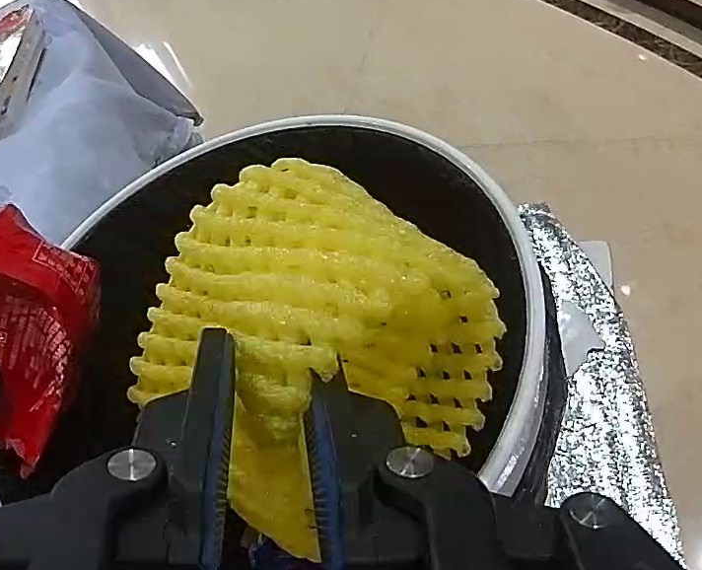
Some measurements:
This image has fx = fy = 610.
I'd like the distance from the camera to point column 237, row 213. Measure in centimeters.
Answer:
14.7 cm
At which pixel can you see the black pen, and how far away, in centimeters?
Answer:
Can't see any black pen
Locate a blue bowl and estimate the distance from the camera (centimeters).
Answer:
Not visible
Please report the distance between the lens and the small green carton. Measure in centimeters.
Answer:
Not in view
